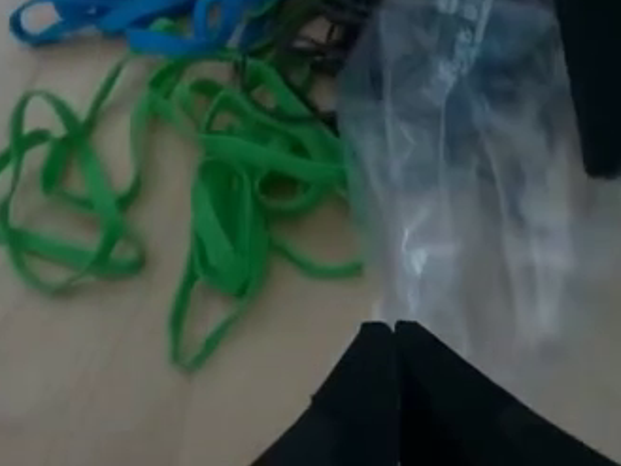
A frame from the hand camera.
Tell me how far into the scene the spot at (x=346, y=312) sits, measured from the camera. Tell me briefly. The depth of the spot at (x=346, y=312) is 17.7 cm.
distance the spot at (x=376, y=372) and the spot at (x=376, y=0)
Tell me briefly. The straight-line distance between the spot at (x=376, y=372) and the spot at (x=376, y=0) is 16.2 cm.
What distance separates the spot at (x=91, y=204) from the camera? Tell me briefly. Looking through the camera, the spot at (x=91, y=204) is about 19.8 cm away.
